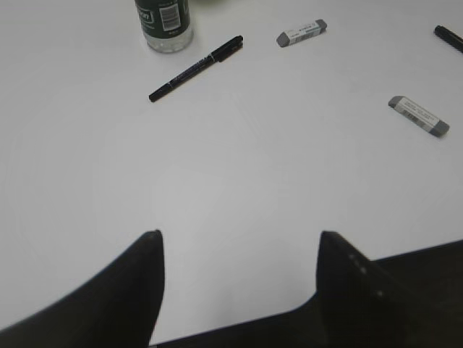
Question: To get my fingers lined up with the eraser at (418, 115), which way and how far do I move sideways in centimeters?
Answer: Right: 19.9 cm.

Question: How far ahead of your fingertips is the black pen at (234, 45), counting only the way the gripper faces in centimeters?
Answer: 36.2 cm.

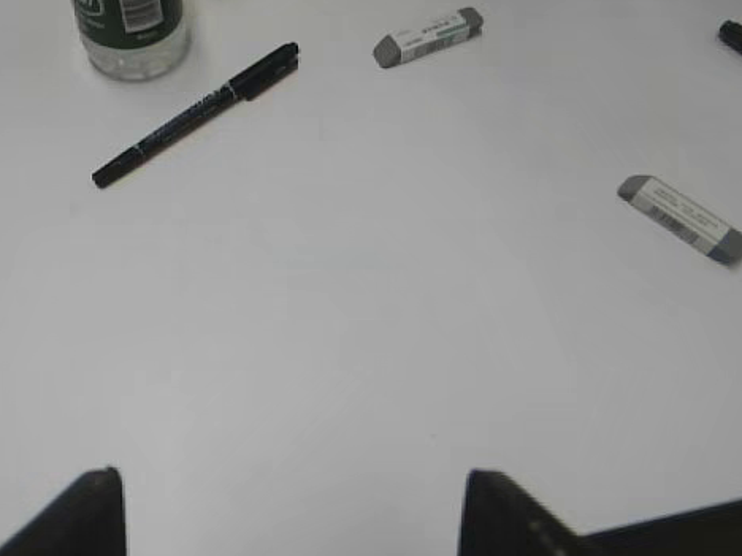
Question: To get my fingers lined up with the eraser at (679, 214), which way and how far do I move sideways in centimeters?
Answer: Right: 19.8 cm.

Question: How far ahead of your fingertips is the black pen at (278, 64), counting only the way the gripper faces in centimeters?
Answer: 36.2 cm.

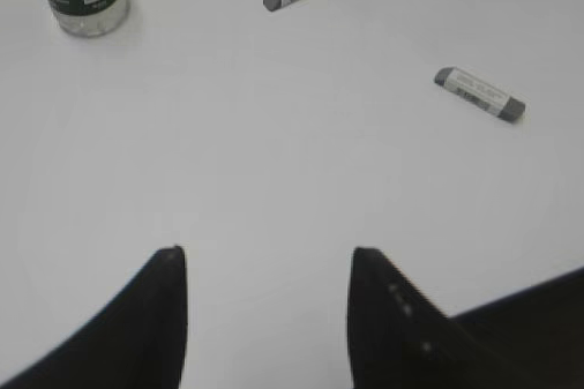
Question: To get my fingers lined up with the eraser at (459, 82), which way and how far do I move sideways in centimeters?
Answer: Right: 14.7 cm.

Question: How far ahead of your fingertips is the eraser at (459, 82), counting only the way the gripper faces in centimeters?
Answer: 30.6 cm.

